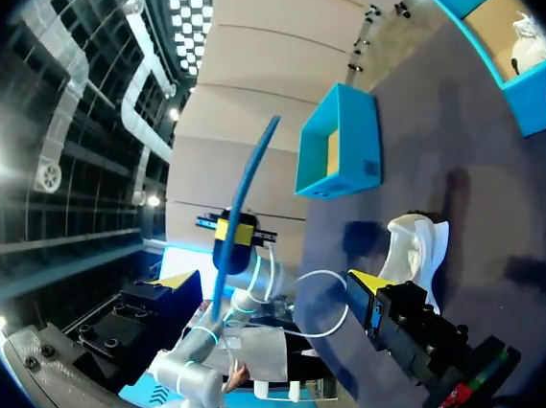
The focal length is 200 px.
Question: Which is nearer in depth, pixel column 127, row 257 or pixel column 118, row 143?
Answer: pixel column 118, row 143

Question: Depth reading at pixel column 243, row 138? Measure in cm.
Answer: 188

Question: Compute the norm of the vector from pixel column 433, row 146 to pixel column 243, row 138. Measure in cm.
Answer: 177

Question: Tell me by how much pixel column 242, row 98 is farther from the camera than pixel column 433, row 146. Measure in cm.
Answer: 173

